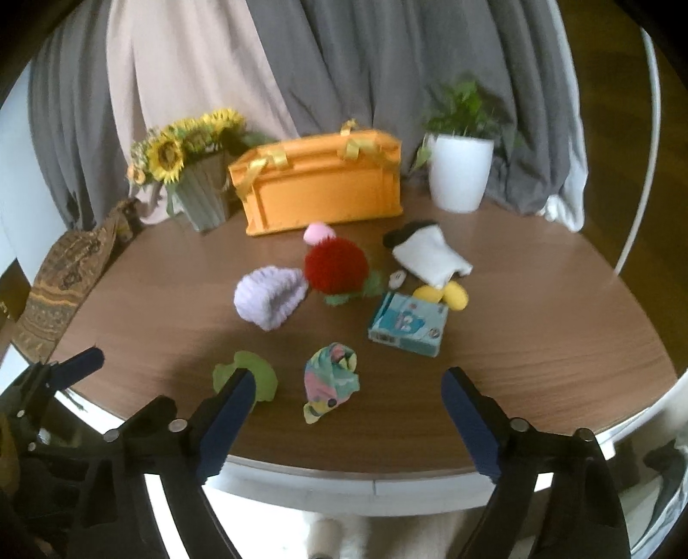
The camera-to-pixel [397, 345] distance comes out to 25.1 centimeters.
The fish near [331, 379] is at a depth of 19.8 centimeters.
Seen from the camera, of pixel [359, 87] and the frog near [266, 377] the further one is pixel [359, 87].
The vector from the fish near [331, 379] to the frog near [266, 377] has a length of 5.9 centimeters.
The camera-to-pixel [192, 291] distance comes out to 36.5 centimeters.
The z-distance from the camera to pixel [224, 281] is 37.3 centimeters.
